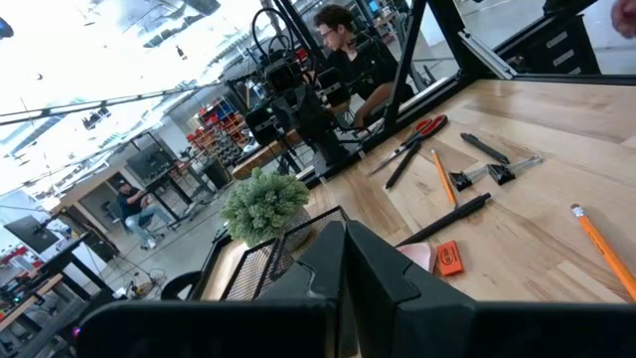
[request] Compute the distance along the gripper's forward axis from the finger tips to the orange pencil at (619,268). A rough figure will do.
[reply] 9 centimeters
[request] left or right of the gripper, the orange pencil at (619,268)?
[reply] right
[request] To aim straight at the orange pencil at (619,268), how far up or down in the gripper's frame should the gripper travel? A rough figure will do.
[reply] 8 centimeters down
